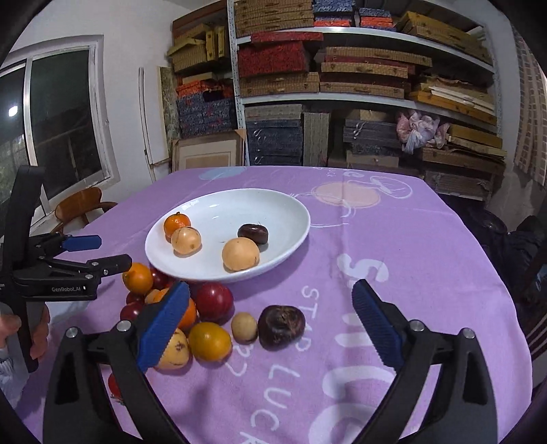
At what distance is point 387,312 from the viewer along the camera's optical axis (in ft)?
0.247

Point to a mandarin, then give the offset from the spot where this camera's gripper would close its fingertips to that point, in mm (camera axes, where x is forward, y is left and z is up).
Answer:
(177, 224), offset (182, 149, 38)

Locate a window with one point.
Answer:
[51, 119]

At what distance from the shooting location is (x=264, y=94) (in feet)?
3.866

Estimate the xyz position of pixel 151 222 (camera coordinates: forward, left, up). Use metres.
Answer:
(0.418, 0.265, 0.006)

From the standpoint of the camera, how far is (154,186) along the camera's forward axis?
655 millimetres

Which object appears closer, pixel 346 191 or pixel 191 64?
pixel 346 191

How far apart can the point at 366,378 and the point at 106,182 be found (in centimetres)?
165.5

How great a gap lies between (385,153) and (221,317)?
4.338ft

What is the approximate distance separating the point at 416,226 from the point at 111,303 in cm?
51.9

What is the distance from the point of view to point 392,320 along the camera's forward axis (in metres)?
0.070

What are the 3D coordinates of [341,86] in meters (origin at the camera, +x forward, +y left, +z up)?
(1.007, -0.426, 0.828)

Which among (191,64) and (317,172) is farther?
(191,64)

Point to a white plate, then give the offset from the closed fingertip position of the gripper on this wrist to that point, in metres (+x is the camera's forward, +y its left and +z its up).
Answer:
[273,208], offset (0.255, -0.005, 0.067)

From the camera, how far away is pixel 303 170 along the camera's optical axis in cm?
64.5

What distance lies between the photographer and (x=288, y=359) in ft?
0.534

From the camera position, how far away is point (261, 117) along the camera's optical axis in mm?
1309

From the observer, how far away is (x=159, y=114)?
1350mm

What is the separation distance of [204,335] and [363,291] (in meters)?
0.133

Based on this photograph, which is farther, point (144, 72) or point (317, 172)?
point (144, 72)

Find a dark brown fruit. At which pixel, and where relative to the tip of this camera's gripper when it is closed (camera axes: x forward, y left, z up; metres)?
(253, 233), offset (0.145, 0.023, 0.025)
